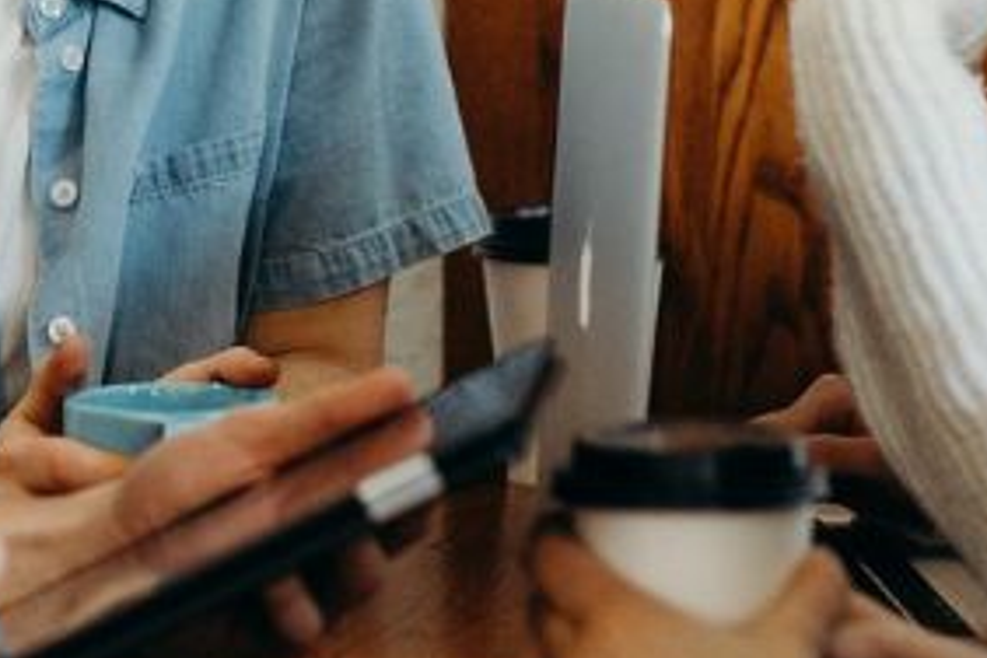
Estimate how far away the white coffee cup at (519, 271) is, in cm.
143.0
